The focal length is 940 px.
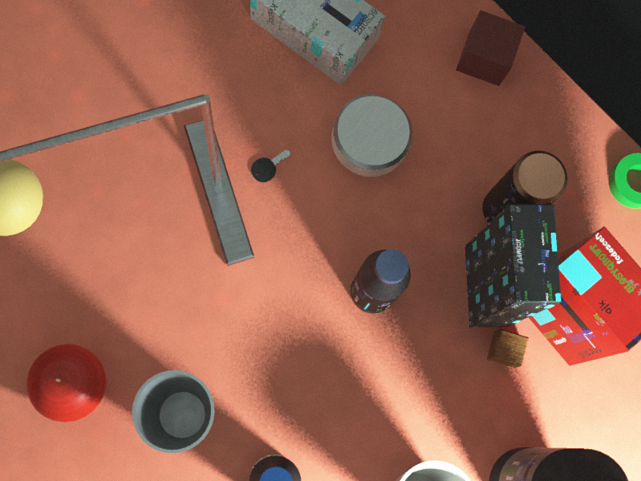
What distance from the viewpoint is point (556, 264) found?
2.720ft

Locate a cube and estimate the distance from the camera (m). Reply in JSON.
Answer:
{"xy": [490, 48], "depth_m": 1.010}

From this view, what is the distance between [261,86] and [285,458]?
40.9 cm

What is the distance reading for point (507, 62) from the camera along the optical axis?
3.308 ft

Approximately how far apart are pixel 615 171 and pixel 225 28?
1.501ft

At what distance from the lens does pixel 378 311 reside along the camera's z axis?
98.5cm

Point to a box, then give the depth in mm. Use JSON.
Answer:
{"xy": [513, 266], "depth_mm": 827}

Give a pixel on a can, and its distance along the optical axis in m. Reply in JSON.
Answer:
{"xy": [371, 135], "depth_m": 0.998}

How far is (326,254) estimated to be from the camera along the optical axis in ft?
3.294

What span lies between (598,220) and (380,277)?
0.312 m

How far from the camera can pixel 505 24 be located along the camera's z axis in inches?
40.05

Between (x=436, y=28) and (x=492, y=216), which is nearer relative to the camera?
(x=492, y=216)

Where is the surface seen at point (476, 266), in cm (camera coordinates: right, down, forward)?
(16.0, 2.7, 96.1)

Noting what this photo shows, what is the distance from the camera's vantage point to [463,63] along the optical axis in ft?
3.394

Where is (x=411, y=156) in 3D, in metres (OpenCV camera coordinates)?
(0.100, -0.093, 1.033)

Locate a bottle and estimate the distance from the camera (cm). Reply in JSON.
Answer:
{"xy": [380, 280], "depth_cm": 86.9}

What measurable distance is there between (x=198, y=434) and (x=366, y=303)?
0.685 ft

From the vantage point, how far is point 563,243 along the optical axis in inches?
40.32

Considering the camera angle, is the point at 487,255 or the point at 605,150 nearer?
the point at 487,255

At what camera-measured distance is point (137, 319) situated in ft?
3.203

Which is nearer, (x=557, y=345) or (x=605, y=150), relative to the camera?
(x=557, y=345)
